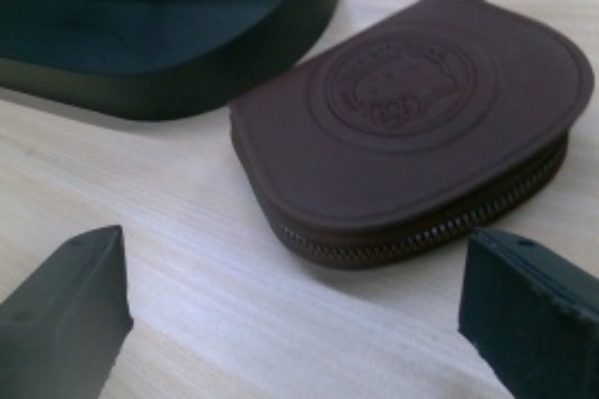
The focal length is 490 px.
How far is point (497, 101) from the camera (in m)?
0.144
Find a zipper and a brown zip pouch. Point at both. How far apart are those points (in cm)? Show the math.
Zipper: at (466, 217), depth ≈ 13.9 cm
Brown zip pouch: at (399, 139), depth ≈ 14.7 cm
Difference in the image plane ≈ 2.9 cm
Depth difference = 14.7 - 13.9 = 0.8 cm
Distance = √(difference in the image plane² + depth difference²) = √(2.9² + 0.8²) = 3.0 cm
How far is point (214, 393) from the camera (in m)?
0.151
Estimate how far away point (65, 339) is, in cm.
6.8
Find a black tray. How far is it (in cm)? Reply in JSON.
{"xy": [139, 39], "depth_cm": 27.0}
